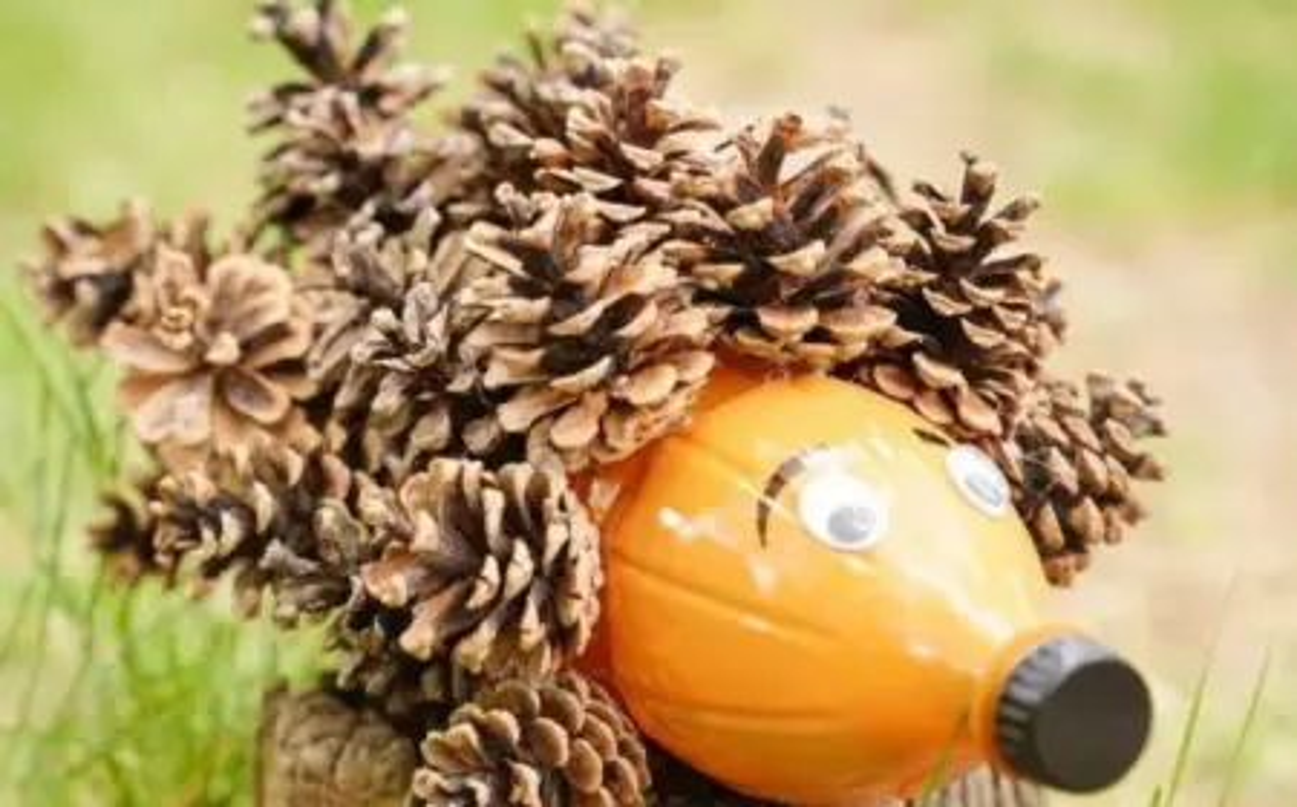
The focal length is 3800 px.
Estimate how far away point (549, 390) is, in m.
0.813
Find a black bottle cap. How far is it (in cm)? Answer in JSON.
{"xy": [1073, 716], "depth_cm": 76.6}
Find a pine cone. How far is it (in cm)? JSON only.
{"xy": [580, 332], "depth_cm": 80.3}
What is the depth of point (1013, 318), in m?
0.844
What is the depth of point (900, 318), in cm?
84.7
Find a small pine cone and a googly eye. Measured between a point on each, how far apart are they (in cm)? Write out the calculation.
Small pine cone: at (966, 309), depth ≈ 84.0 cm
Googly eye: at (843, 511), depth ≈ 80.4 cm
Gap in the image plane ≈ 5.3 cm
Depth gap = 84.0 − 80.4 = 3.6 cm
Straight-line distance = √(gap in the image plane² + depth gap²) = √(5.3² + 3.6²) = 6.4 cm
